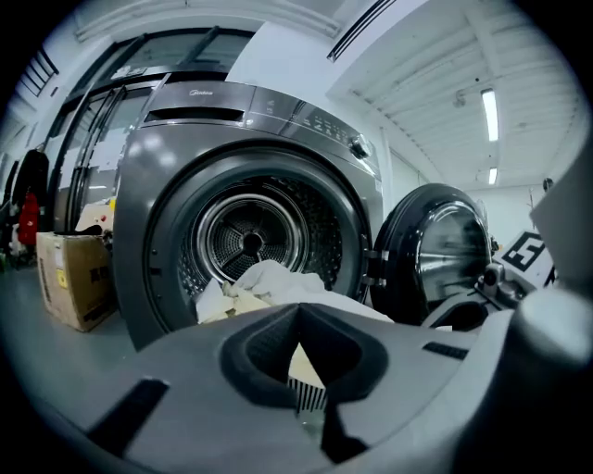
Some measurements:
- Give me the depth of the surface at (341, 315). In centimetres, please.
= 8.0
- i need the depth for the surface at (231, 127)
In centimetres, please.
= 18.1
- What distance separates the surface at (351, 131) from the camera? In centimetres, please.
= 30.4
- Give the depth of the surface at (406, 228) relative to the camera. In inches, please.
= 10.9
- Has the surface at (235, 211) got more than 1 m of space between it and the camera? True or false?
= false
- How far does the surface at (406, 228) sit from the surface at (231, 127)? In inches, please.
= 16.0
